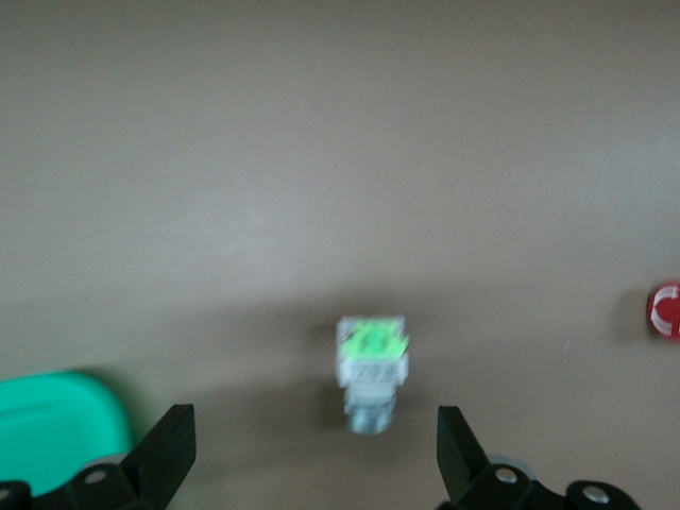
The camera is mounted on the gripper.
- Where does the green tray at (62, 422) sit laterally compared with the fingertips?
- Left: 0.155 m.
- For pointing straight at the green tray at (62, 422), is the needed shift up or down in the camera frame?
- Down.
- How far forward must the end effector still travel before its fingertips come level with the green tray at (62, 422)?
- Around 0.071 m.
